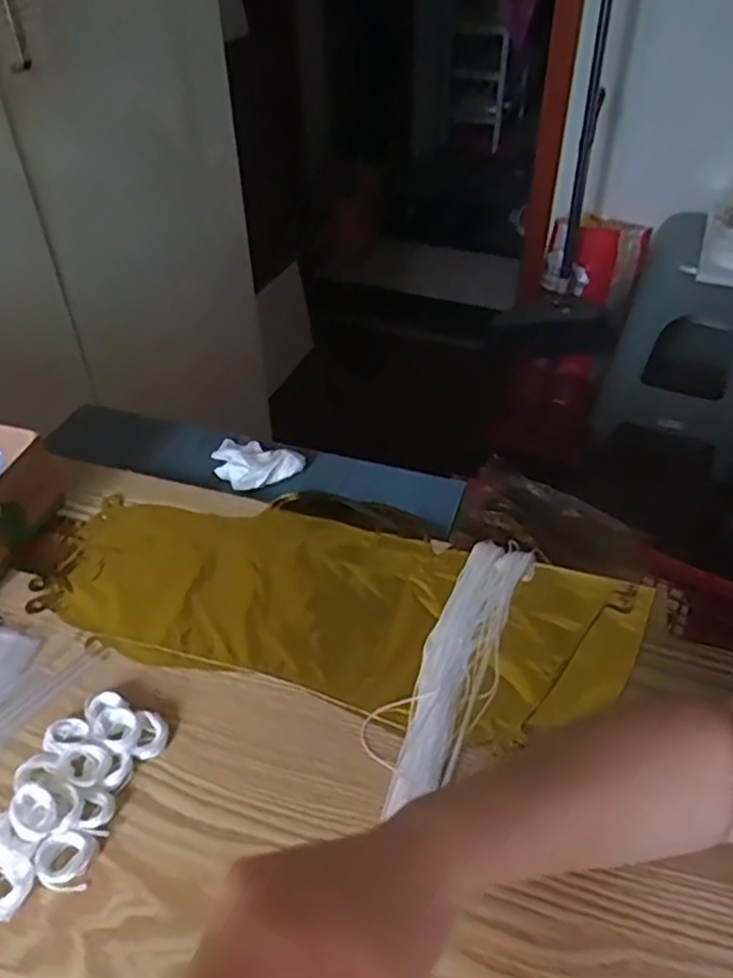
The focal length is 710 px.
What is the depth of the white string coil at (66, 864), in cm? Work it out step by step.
Edge pixels: (33, 857), (95, 857)
Physical size: about 3.3 cm
Size in pixels = 95 - 33 = 62 px
Distance = focal length * physical size / size in pixels = 710 * 3.3 / 62 = 37.8 cm
